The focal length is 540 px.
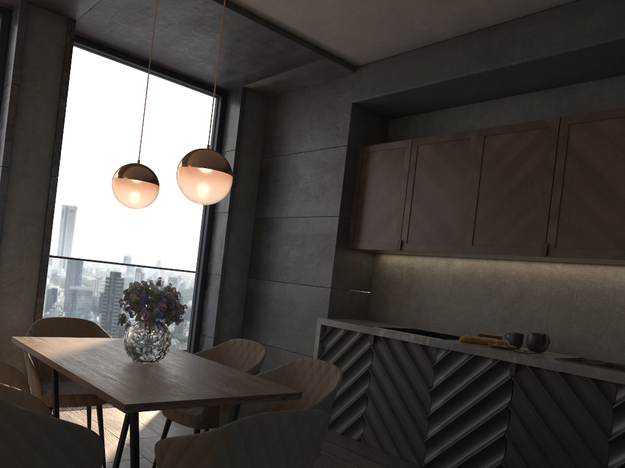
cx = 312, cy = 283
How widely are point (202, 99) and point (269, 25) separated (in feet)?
4.95

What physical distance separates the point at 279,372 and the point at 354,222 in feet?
6.50

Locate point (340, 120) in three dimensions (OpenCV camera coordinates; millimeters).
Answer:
(235, -1382, 4563)

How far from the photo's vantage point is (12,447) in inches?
67.2

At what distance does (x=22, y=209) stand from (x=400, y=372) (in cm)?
299

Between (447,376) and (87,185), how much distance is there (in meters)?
3.27

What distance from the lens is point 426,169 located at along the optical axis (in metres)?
4.03

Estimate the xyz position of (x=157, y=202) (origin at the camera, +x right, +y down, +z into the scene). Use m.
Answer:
(-1.42, -0.74, 4.94)

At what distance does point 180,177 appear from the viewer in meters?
2.24

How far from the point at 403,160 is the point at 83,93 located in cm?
268

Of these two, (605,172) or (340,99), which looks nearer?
(605,172)

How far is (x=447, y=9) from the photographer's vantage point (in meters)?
3.42

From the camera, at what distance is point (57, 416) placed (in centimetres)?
277

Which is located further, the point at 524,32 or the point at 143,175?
the point at 524,32

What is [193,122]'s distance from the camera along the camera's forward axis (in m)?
5.13

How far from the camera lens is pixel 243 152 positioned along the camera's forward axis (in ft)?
17.1

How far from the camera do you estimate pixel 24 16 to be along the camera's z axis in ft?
12.6

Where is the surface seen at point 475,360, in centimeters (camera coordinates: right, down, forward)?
(101, 48, 335)

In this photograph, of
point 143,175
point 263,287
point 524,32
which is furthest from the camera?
point 263,287

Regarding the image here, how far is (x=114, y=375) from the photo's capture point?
7.13 ft

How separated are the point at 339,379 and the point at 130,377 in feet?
3.19

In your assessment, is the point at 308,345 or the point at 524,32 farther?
the point at 308,345

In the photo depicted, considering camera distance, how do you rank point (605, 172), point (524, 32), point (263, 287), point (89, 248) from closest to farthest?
point (605, 172) → point (524, 32) → point (89, 248) → point (263, 287)
